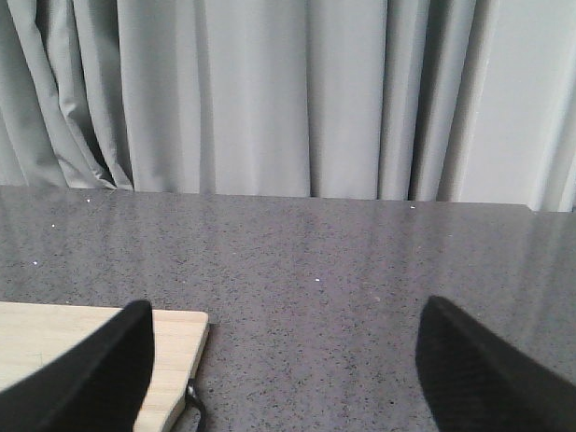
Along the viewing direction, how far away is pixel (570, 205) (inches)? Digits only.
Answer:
29.0
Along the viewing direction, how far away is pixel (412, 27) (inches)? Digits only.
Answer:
24.6
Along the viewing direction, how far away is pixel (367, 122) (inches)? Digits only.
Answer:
27.3
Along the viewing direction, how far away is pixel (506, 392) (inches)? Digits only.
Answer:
2.9
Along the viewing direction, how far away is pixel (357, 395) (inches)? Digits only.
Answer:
15.1
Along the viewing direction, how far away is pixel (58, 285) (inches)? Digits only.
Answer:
20.3
